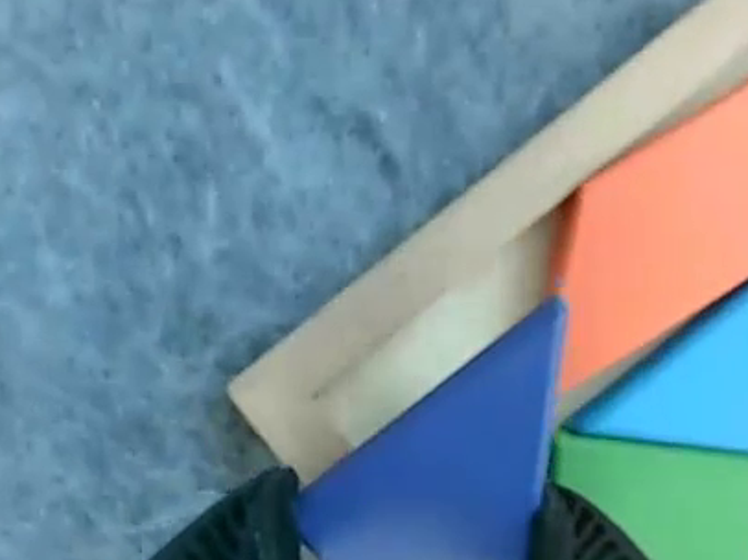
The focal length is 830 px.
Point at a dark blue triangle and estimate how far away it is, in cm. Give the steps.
Location: (420, 516)
Opposite edges: (310, 487), (529, 519)
Span in pixels = √((529 - 310)² + (519 - 487)²) = 221 px
Real span ≈ 2.9 cm
Depth = focal length · real span / span in pixels = 830 · 2.9 / 221 = 10.9 cm
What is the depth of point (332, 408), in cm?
12.6
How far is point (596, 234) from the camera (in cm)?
12.3
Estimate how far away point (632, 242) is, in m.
0.12
